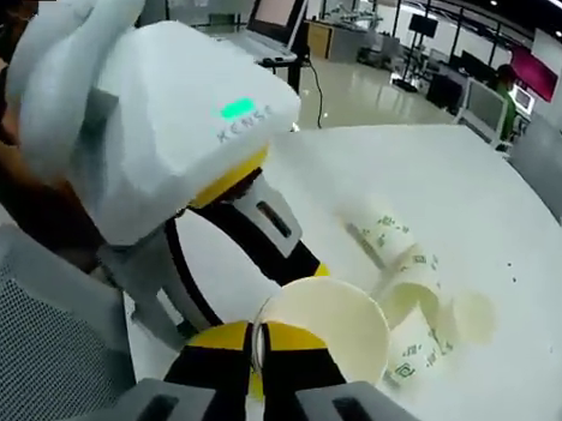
Question: For this image, determine the depth of the open laptop at column 277, row 6. Give it in metres. Roughly is fine. Just the number.
Answer: 0.45

Question: Depth to pixel column 357, row 396, please. Give it in metres. Roughly is fine. Just the number.
Answer: 0.05

Question: Who is nearer to the camera, pixel column 117, row 326 or pixel column 185, row 0?
Answer: pixel column 117, row 326

Question: What's the distance between the open laptop at column 277, row 6 and pixel column 117, row 326, in metres? Roughly is fine. Just the number.
Answer: 0.67

Question: what's the gap in depth from pixel column 455, row 172 to pixel column 322, row 56
Give it in metres. Roughly is fine. Just the number.
Answer: 3.33

Question: If I drew a straight line from pixel column 455, row 172 to pixel column 185, row 0, how long would it be, in metres? Roughly is fine. Just the number.
Answer: 6.06

